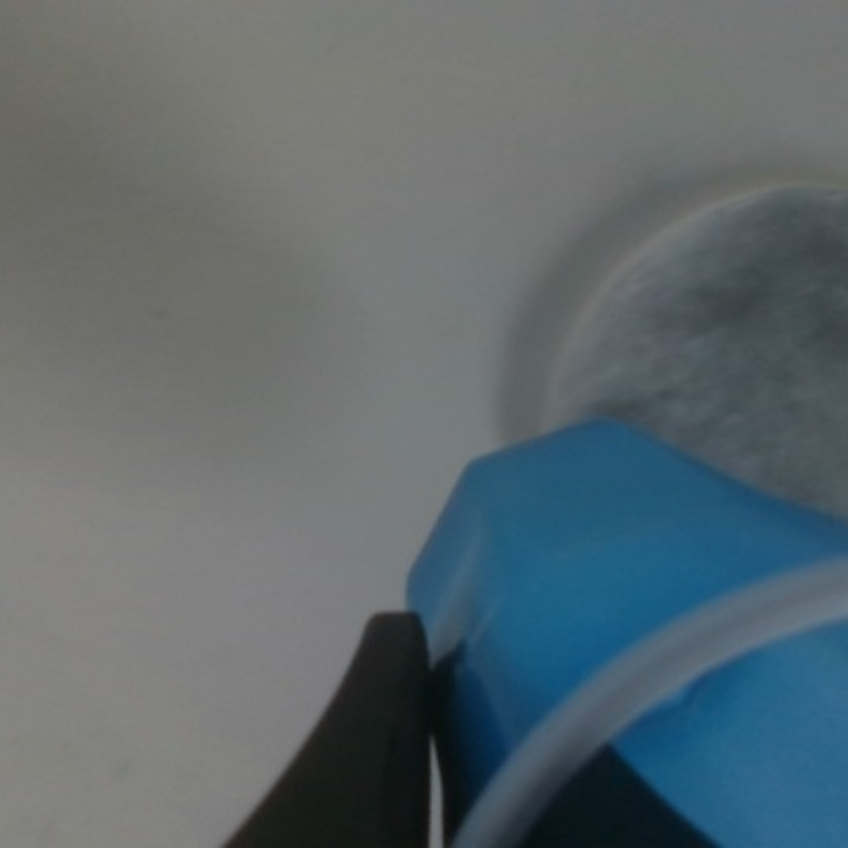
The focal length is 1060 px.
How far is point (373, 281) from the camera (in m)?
0.194
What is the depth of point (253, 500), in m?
0.198
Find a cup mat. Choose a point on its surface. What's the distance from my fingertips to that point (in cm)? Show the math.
Where the fingertips would meet: at (462, 685), depth ~ 11.9 cm
Cup mat: at (795, 354), depth ~ 20.8 cm
Ahead = object depth - fingertip depth = 20.8 - 11.9 = 8.9 cm
Right of the fingertips ~ 6.8 cm
Down from the fingertips ~ -4.3 cm
Straight-line distance = sqrt(ahead**2 + right**2 + down**2) = sqrt(8.9**2 + 6.8**2 + (-4.3)**2) = 12.0 cm
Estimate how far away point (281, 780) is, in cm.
8.4
